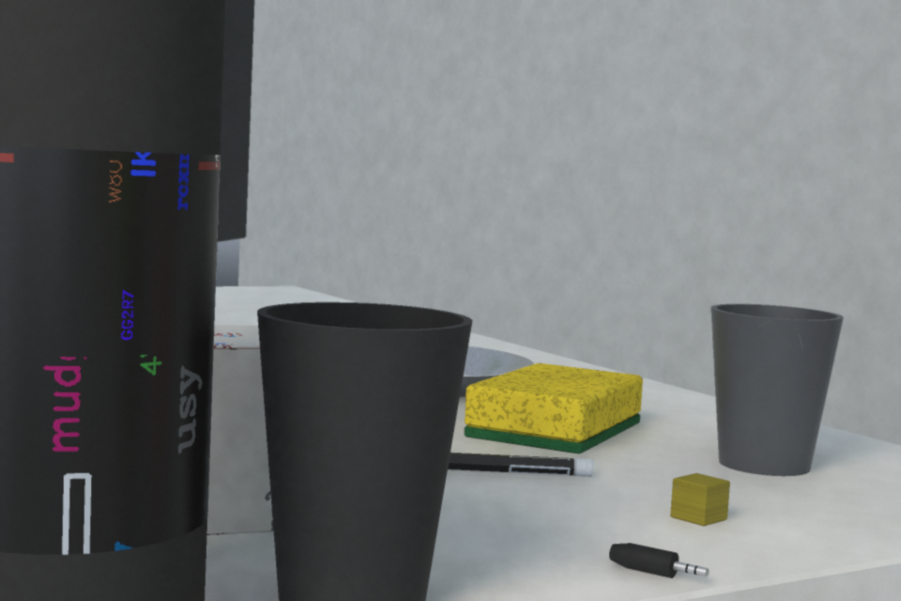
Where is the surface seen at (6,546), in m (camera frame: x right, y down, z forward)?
(-0.126, 0.070, 0.387)

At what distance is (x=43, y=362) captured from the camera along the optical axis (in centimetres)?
38.1

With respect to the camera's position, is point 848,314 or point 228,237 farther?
point 848,314

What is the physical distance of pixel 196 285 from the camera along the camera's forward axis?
1.337 ft

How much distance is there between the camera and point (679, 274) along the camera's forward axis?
147.38 inches

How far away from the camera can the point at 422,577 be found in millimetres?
472

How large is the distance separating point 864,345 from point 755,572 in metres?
2.86

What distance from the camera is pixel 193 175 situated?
401 millimetres

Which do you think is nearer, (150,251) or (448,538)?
(150,251)

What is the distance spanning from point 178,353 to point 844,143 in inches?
122.11

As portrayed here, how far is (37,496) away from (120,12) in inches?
5.42

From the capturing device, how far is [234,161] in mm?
1082

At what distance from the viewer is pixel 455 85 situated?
4.53 m

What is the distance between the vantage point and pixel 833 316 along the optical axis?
0.73m

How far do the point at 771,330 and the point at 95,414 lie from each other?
16.03 inches

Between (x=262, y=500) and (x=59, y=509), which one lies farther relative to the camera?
(x=262, y=500)

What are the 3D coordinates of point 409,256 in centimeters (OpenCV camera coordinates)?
(-14.3, -15.3, 476.2)
